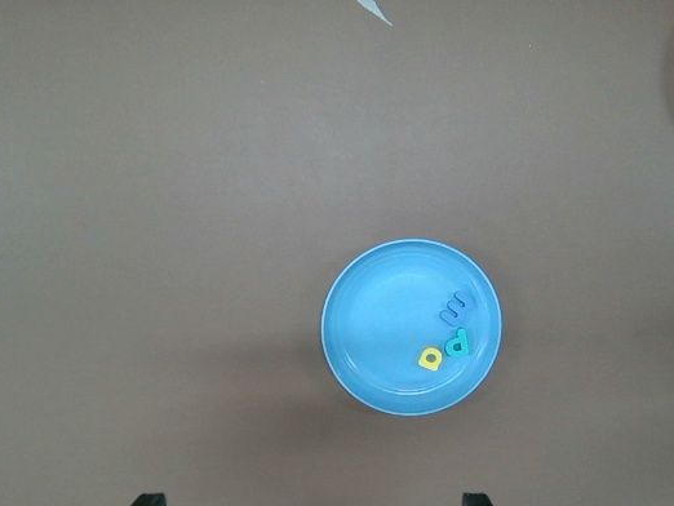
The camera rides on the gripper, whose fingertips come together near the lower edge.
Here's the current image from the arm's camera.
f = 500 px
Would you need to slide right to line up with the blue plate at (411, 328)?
Yes.
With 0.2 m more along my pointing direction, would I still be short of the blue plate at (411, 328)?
Yes.
